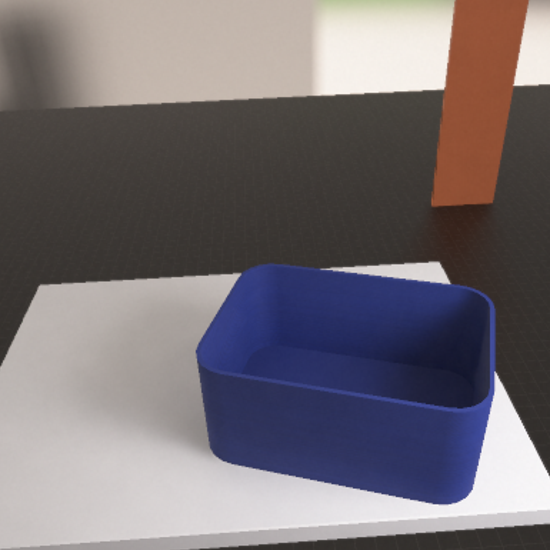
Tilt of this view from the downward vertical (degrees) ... 58
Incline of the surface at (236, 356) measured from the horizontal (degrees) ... 90
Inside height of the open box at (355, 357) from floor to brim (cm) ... 13.9
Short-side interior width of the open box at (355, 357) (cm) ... 22.0
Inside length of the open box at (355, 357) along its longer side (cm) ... 31.5
